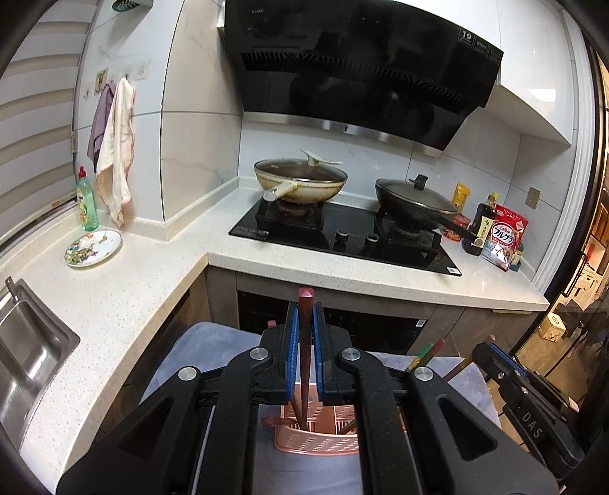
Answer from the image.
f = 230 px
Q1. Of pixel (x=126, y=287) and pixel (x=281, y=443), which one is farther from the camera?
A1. pixel (x=126, y=287)

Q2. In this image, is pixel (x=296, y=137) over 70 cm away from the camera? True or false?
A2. True.

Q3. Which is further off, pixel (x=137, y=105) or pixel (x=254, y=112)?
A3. pixel (x=254, y=112)

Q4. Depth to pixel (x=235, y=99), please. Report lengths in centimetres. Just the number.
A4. 80.0

